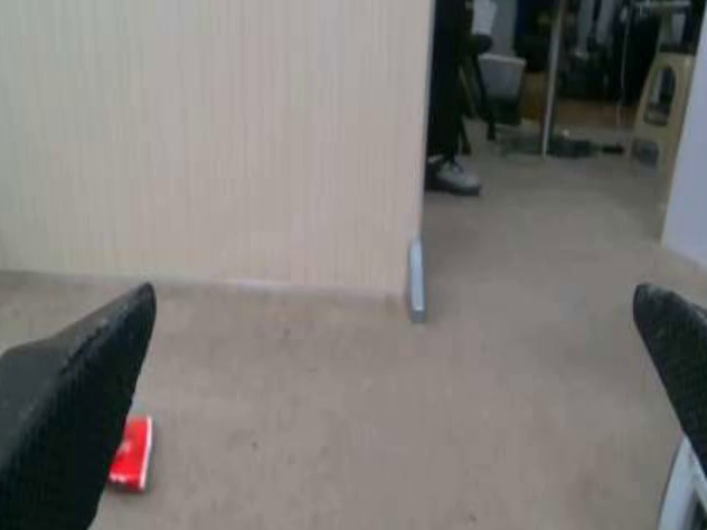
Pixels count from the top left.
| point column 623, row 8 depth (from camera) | 16.2ft. |
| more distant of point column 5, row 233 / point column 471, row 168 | Point column 471, row 168. |
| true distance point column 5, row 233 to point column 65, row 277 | 0.6ft. |
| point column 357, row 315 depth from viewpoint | 4.1ft. |
